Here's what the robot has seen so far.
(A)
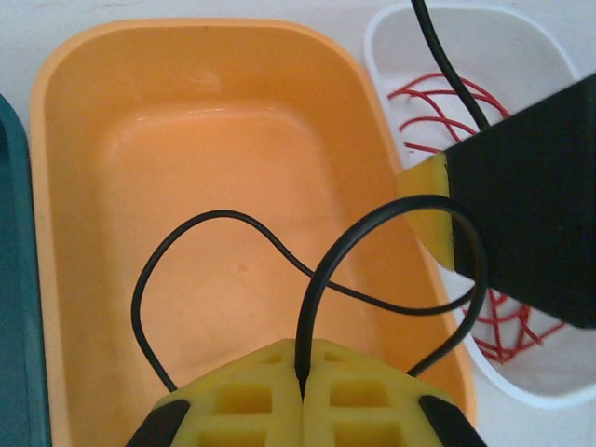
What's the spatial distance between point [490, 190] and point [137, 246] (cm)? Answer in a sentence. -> The estimated distance from point [137, 246] to point [490, 190] is 17.8cm.
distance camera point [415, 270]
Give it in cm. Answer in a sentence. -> The depth at point [415, 270] is 18.4cm.
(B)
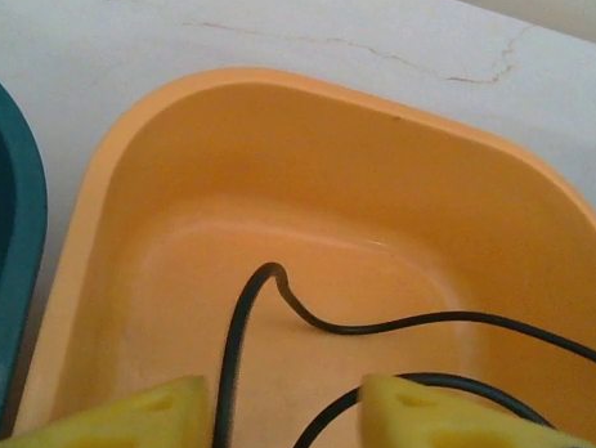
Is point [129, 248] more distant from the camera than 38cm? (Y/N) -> N
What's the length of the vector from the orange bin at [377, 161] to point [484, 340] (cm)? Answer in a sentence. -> The direct distance between the orange bin at [377, 161] and point [484, 340] works out to 8.6cm.
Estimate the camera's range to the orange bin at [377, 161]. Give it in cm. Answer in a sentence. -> The estimated depth of the orange bin at [377, 161] from the camera is 16.5cm.
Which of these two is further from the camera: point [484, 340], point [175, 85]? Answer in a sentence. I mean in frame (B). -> Seen from the camera, of point [484, 340] and point [175, 85] the further one is point [484, 340].
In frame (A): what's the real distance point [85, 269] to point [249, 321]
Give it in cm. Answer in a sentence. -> The segment joining point [85, 269] and point [249, 321] has a length of 8.7cm.
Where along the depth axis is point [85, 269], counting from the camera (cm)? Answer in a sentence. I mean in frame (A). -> Measured from the camera, point [85, 269] is 16.4cm away.
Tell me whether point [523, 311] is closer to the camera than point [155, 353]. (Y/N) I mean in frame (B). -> N
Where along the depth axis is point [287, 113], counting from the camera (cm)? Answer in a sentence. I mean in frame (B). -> The camera is separated from point [287, 113] by 14.4cm.
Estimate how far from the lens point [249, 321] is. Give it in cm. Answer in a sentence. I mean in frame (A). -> In camera coordinates, point [249, 321] has a depth of 20.7cm.
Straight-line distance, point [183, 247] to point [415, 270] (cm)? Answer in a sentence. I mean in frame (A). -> The estimated distance from point [415, 270] to point [183, 247] is 12.8cm.
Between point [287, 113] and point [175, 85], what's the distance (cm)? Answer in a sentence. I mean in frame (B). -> The distance of point [287, 113] from point [175, 85] is about 3.4cm.
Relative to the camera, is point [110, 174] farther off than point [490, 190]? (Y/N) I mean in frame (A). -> Y
